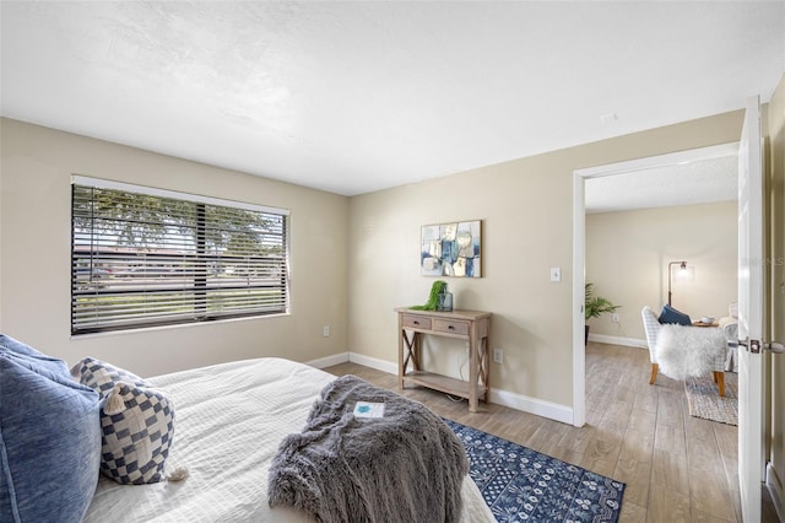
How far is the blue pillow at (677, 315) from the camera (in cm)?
379.1
